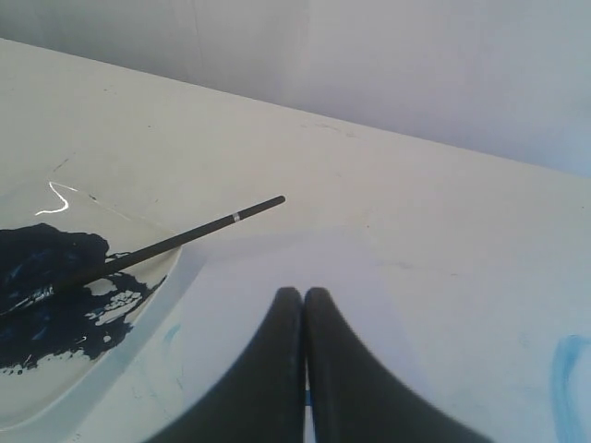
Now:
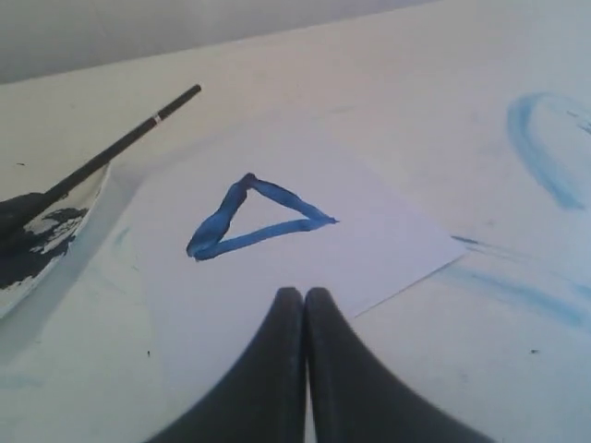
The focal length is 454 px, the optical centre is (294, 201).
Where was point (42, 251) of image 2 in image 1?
[98, 322]
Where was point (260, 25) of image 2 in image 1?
[351, 107]
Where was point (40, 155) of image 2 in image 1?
[113, 184]
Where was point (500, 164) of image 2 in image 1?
[533, 418]
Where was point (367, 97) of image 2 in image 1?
[431, 262]
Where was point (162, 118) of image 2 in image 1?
[241, 218]
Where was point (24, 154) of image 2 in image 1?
[99, 175]
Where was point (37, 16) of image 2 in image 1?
[147, 13]
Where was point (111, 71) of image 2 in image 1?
[198, 98]
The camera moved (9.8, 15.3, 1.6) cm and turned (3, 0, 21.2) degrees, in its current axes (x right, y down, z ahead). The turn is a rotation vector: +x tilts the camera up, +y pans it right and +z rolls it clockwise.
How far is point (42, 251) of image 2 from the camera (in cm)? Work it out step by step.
Same point in image 1: (98, 322)
Lens distortion: small
With the camera's turn undone = (98, 322) rotated by (-3, 0, -21.2) degrees = (157, 412)
Parallax in y = 412 - 251 = 161 px
Pixels from centre = 412 - 201 = 211 px
Depth = (focal length * move down - pixels from centre * move ahead) / parallax = (454 * 15.3 - 211 * 1.6) / 161 = (6946.2 - 337.6) / 161 = 6608.6 / 161 = 41.0 cm
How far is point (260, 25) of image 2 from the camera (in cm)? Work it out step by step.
Same point in image 1: (351, 107)
Lens distortion: small
With the camera's turn undone = (351, 107) rotated by (-3, 0, -21.2) degrees = (317, 117)
Parallax in y = 117 - 25 = 92 px
Pixels from centre = 117 - 201 = -84 px
Depth = (focal length * move down - pixels from centre * move ahead) / parallax = (454 * 15.3 - (-84) * 1.6) / 92 = (6946.2 - (-134.4)) / 92 = 7080.6 / 92 = 77.0 cm
